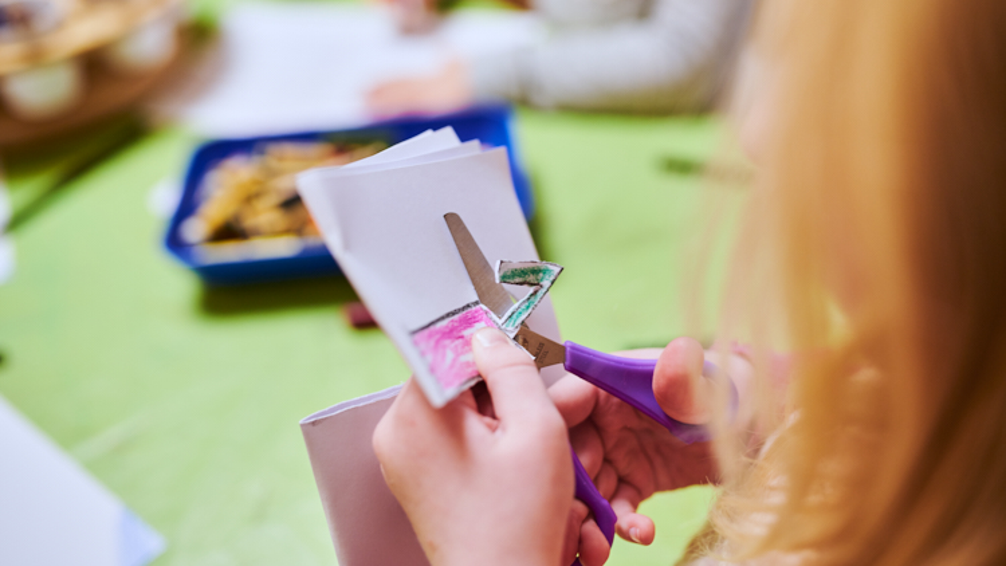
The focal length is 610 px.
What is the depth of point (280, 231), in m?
0.625
